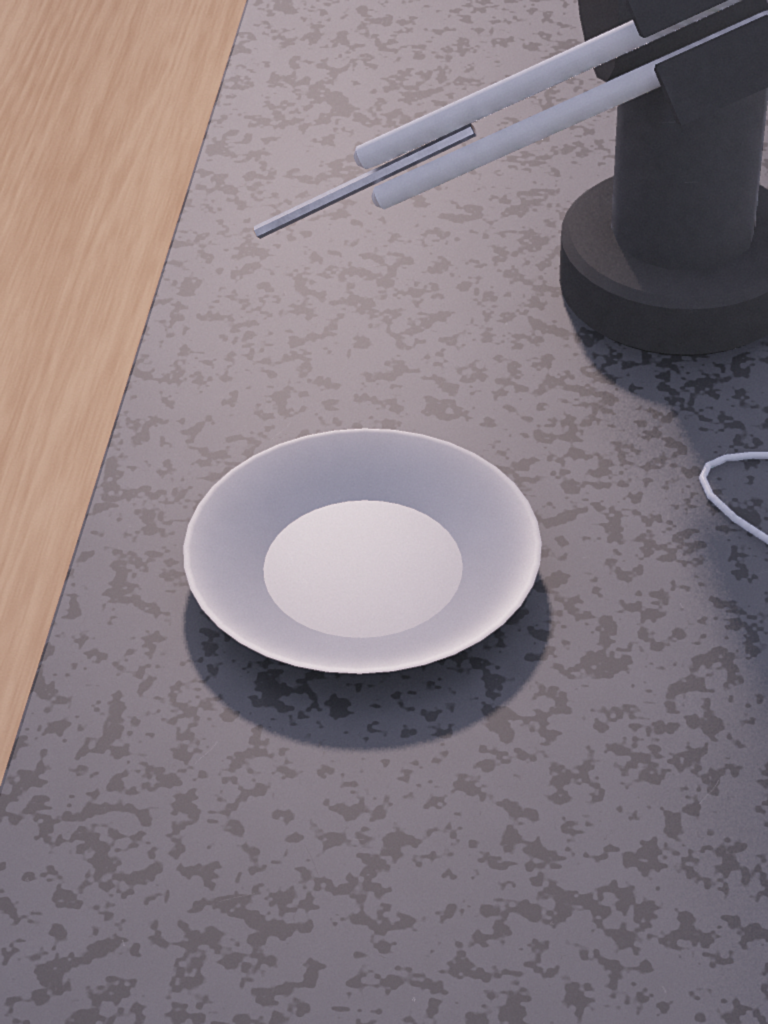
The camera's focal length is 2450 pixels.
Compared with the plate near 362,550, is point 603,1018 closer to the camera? yes
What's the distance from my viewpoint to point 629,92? ~61.3 centimetres
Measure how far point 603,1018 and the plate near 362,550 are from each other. ~26.1 centimetres
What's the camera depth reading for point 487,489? ~107.9 centimetres
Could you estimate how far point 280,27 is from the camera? ~139.7 centimetres
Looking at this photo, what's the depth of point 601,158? ~129.3 centimetres
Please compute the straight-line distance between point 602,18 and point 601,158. ~21.4 centimetres
